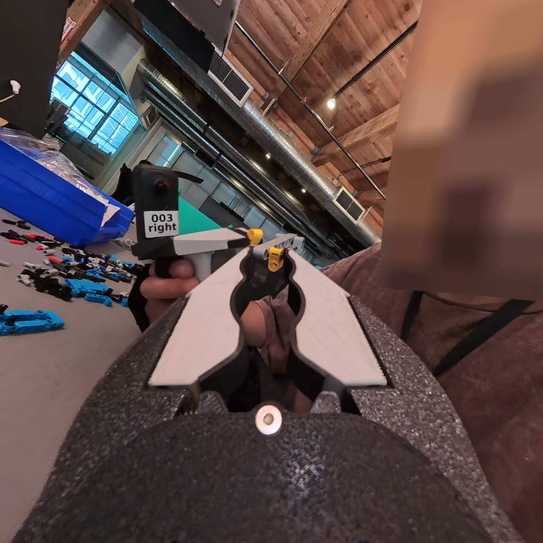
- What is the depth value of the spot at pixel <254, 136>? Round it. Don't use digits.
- twelve feet
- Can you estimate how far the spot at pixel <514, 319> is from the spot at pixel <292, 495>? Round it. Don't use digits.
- one foot
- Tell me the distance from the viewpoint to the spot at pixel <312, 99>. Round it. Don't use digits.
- eleven feet
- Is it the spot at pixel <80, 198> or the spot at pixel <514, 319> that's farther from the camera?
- the spot at pixel <80, 198>
